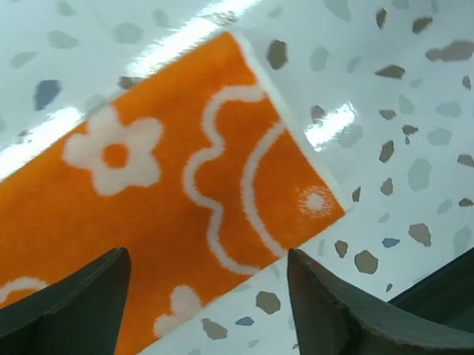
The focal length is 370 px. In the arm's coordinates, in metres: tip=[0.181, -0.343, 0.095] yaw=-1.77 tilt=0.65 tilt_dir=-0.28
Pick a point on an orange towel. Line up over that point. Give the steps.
Orange towel: at (188, 174)
Spot straight below the gripper: (204, 216)
Gap right in the picture ≈ -0.009 m
Gap up in the picture ≈ 0.025 m
Picture right, in the arm's axes = (cos(yaw), sin(yaw)) = (cos(-1.77), sin(-1.77)) = (-0.198, -0.980)
Picture up, in the arm's axes = (-sin(yaw), cos(yaw)) = (0.980, -0.198)
Move = gap right × picture right + gap up × picture up = -0.009 × (-0.198, -0.980) + 0.025 × (0.980, -0.198) = (0.026, 0.004) m
Goal = tip + move = (0.181, -0.343) + (0.026, 0.004) = (0.207, -0.339) m
Distance to move = √(0.026² + 0.004²) = 0.026 m
Lined up to begin with (within 0.02 m)? 0.026 ≥ 0.02, so no
